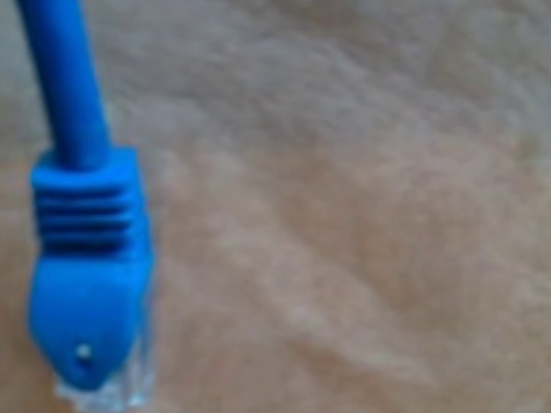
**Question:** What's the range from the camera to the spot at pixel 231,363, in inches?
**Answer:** 4.6 inches.

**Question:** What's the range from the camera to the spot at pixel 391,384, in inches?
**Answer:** 4.9 inches.

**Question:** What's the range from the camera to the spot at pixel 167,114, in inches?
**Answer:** 4.1 inches.

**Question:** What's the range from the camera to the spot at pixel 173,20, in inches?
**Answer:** 4.0 inches.

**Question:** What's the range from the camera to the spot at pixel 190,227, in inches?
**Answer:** 4.3 inches.

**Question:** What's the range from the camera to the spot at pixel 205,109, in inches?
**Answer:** 4.2 inches.

